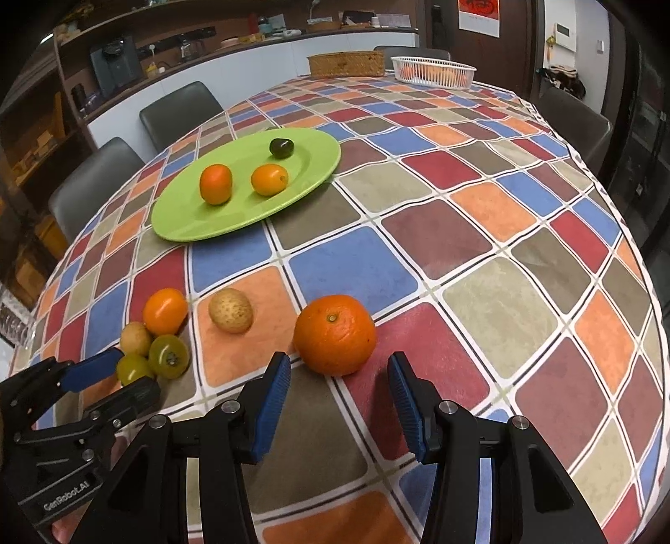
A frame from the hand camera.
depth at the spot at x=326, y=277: 168 mm
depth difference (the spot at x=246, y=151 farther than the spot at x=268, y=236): 93 mm
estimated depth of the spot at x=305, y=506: 91 mm
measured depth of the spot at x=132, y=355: 126 mm
